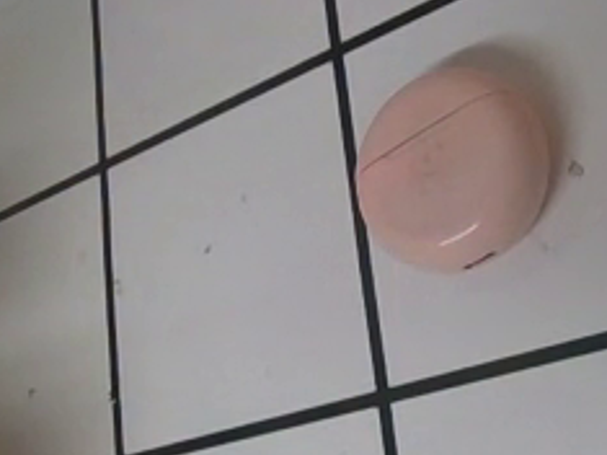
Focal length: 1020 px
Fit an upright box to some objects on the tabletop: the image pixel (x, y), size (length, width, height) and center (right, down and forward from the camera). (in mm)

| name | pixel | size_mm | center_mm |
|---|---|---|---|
| pink plastic object | [453, 171] | [47, 45, 20] | [39, -12, 247] |

